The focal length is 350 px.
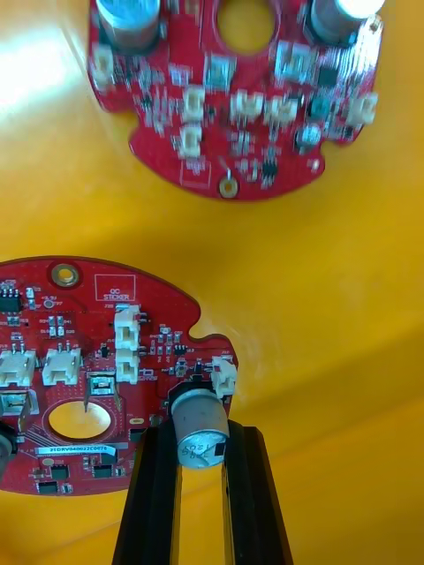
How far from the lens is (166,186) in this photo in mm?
126

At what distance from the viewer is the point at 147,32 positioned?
0.091 meters

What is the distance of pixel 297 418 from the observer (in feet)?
0.585

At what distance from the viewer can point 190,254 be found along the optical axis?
0.451 ft

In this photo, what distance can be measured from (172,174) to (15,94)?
5.6 cm

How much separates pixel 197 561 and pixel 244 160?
7.13 inches

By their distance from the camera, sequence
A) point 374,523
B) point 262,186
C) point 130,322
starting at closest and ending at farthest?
point 130,322 → point 262,186 → point 374,523

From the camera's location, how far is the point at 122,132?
0.385 feet

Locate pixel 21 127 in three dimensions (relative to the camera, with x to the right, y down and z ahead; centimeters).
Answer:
(-6.0, -4.8, 11.2)

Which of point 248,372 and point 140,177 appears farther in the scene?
point 248,372

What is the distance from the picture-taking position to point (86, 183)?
0.400 feet

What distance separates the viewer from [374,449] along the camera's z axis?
0.568 feet

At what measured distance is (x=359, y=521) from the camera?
152mm

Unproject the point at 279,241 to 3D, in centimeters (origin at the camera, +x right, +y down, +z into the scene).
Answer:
(3.1, -1.3, 14.1)

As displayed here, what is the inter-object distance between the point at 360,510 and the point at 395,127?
0.165 m

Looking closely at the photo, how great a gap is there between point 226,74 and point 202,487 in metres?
0.194
